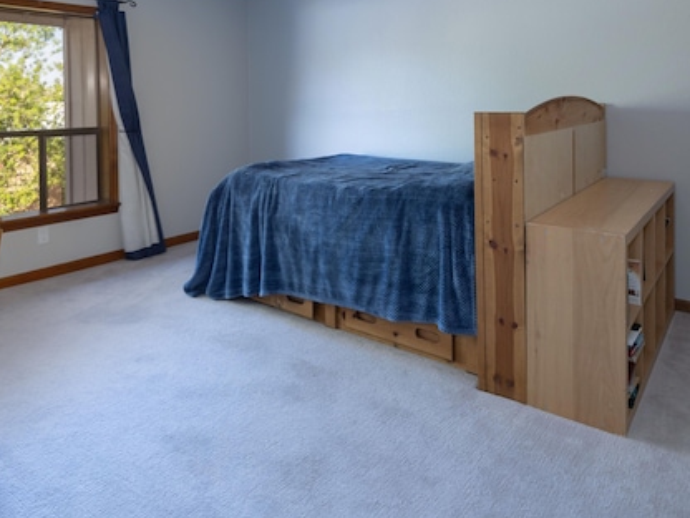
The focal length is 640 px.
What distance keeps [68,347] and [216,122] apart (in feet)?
9.47

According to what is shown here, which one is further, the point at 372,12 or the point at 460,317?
the point at 372,12

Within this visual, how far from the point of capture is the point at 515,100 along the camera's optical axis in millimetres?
3998

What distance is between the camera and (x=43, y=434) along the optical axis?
2301 millimetres

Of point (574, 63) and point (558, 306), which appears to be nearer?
point (558, 306)

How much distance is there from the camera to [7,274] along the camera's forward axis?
4.25 m

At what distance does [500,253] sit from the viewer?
96.1 inches

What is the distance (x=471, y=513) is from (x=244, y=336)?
68.7 inches

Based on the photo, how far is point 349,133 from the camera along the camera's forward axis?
16.5ft

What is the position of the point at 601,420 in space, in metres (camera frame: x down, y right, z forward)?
(0.58, 0.91, 2.25)

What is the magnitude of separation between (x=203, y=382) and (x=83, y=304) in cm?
148

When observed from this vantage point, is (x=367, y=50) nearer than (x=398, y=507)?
No

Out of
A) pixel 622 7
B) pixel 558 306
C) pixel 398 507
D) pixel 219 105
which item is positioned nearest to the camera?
pixel 398 507

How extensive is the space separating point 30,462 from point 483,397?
1642 millimetres

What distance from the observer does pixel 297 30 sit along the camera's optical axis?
17.2ft

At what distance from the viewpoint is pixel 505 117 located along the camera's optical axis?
232cm

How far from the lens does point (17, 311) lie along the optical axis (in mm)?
3716

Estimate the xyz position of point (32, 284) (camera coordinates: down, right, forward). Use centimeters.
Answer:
(17, -208, 430)

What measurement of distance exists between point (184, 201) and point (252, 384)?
3020mm

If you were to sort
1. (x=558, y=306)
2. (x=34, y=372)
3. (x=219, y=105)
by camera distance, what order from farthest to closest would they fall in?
(x=219, y=105)
(x=34, y=372)
(x=558, y=306)

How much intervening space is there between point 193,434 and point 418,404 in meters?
0.86

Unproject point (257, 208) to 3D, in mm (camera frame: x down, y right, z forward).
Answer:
(-280, -482, 3569)

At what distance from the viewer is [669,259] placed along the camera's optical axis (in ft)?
10.8
